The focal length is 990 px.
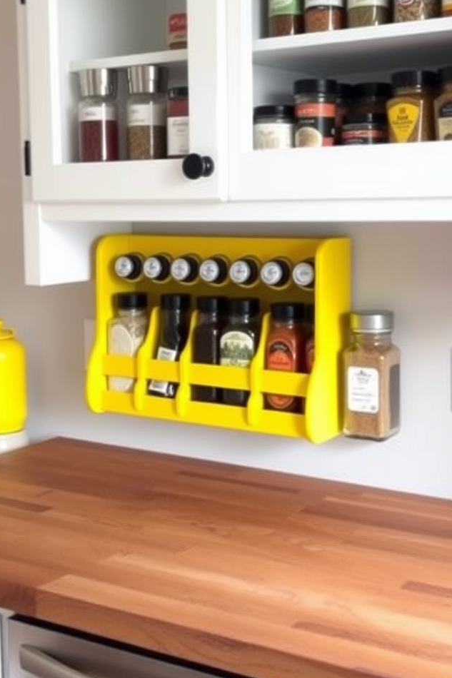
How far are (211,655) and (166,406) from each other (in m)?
0.67

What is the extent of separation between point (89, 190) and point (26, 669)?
76 cm

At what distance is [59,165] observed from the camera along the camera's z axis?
1.68 meters

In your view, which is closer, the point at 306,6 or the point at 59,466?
the point at 306,6

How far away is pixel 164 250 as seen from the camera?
1.90 m

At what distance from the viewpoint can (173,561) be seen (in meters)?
1.42

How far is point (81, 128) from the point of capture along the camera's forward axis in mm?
1685

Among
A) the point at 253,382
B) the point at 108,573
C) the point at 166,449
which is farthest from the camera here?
the point at 166,449

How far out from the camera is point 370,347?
1674 millimetres

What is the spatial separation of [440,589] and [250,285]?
675 mm

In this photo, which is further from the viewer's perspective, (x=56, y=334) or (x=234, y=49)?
(x=56, y=334)

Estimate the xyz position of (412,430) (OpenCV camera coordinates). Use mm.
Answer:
(324, 159, 1734)

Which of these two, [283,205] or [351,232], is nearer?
[283,205]

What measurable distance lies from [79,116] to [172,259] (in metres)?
0.33

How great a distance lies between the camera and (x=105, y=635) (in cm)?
127

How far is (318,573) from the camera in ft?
4.49

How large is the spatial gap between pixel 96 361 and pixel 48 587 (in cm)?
63

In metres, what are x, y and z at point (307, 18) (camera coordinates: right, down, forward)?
(0.12, -0.48, 1.48)

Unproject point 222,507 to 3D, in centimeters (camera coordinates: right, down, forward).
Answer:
(-1, 28, 167)

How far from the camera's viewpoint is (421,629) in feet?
3.91

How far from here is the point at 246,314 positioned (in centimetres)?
176

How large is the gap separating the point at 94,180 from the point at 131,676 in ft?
2.59

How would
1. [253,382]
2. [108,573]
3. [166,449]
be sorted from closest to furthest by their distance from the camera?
[108,573], [253,382], [166,449]
